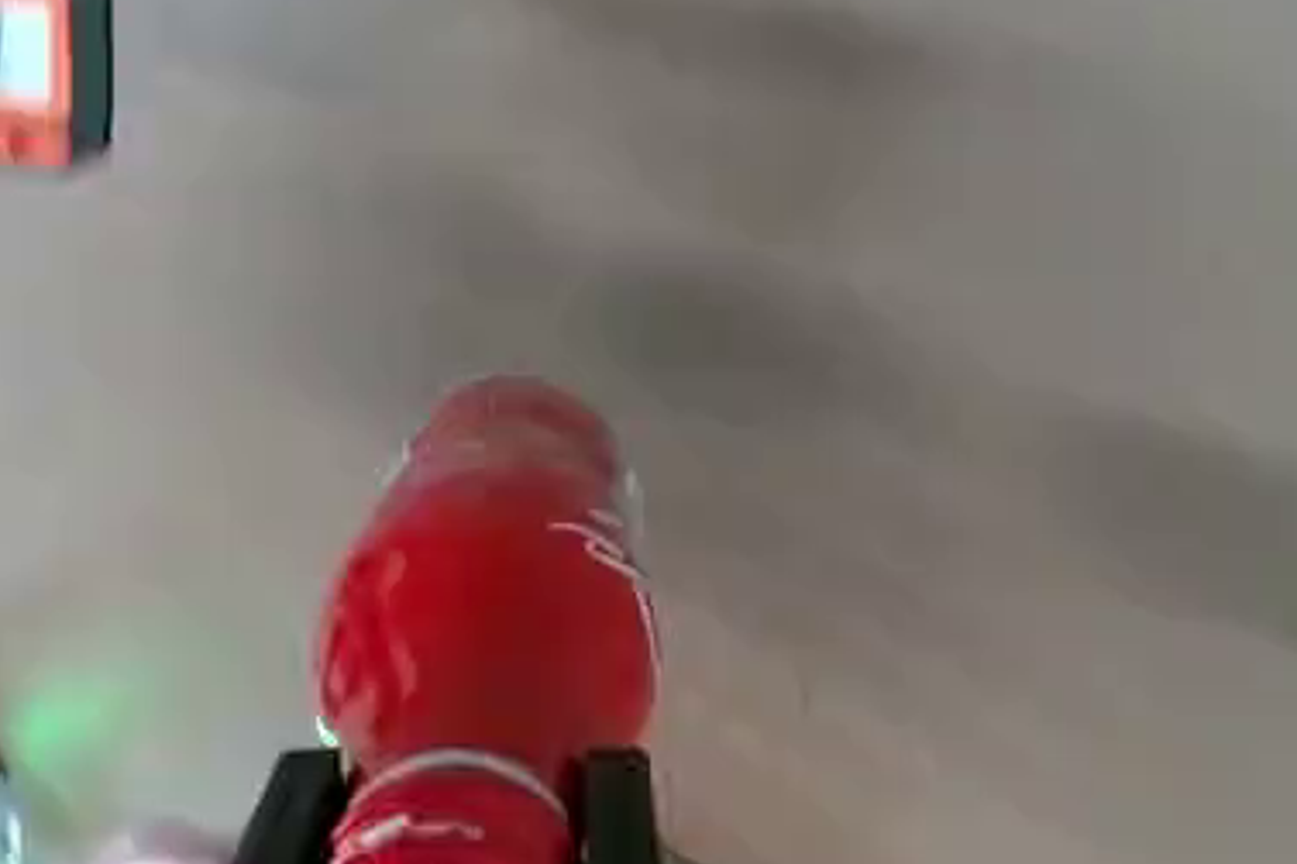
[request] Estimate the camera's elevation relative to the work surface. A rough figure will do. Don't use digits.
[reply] Four hundred seventeen millimetres.
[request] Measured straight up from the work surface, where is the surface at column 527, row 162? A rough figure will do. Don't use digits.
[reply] Zero millimetres.
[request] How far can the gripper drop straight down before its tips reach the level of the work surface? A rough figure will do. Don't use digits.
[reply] Three hundred eleven millimetres.
